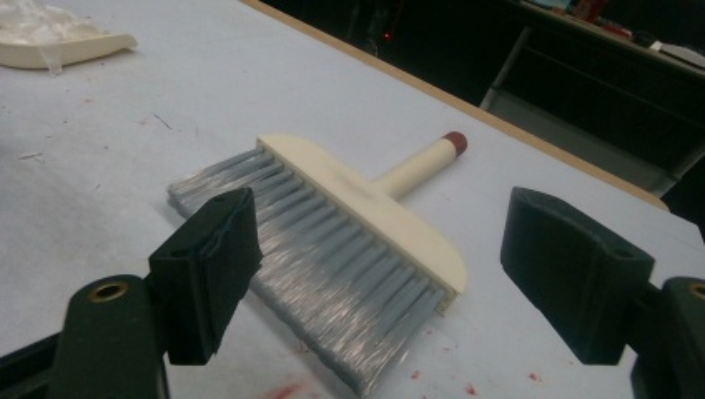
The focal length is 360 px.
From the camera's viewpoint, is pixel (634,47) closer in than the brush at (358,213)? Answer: No
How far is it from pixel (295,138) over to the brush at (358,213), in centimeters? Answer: My estimate is 7.7 cm.
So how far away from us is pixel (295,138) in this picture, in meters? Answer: 0.247 m from the camera.
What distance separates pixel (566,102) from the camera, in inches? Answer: It's 56.8 in away.
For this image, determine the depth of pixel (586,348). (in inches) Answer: I'd estimate 2.9 in.
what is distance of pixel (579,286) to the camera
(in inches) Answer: Around 3.0 in.
